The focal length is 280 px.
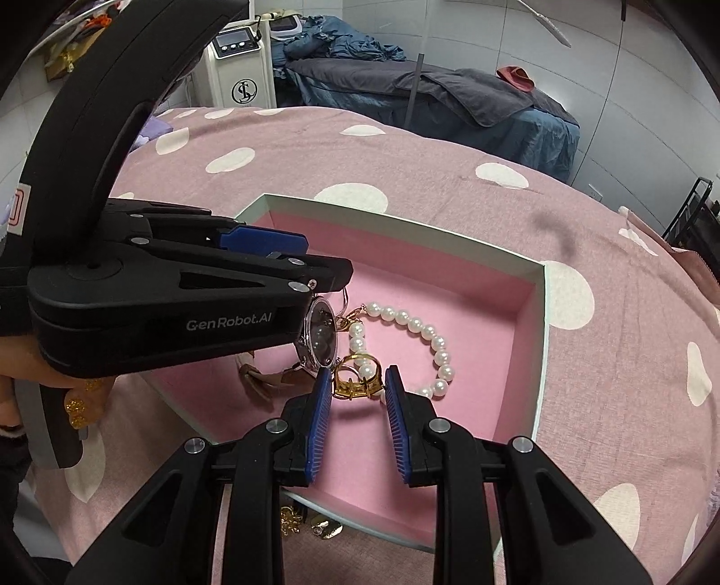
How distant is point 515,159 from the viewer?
0.61 m

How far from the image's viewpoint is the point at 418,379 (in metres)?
0.15

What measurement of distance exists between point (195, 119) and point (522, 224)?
65.7 centimetres

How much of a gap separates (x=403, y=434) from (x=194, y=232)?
0.13m

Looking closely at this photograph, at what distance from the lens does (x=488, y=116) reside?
535 mm

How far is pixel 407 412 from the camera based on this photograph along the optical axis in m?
0.09

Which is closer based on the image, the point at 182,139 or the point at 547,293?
the point at 547,293

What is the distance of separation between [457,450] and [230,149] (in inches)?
16.99

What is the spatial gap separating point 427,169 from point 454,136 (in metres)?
0.52

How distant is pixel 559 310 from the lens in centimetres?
16.4

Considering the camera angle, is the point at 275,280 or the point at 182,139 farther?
the point at 182,139

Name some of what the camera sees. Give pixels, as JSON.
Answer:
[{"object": "gold ring", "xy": [355, 382]}, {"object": "white machine", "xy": [240, 63]}, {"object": "pearl bracelet", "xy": [414, 342]}]

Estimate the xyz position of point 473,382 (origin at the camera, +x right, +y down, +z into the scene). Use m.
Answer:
(0.064, 0.045, 0.142)

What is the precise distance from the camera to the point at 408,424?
80 mm

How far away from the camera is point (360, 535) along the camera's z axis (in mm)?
96

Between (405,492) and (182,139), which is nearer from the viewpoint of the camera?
(405,492)

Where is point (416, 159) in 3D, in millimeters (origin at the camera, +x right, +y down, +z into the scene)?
(68, -171, 291)

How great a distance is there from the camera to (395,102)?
728 millimetres
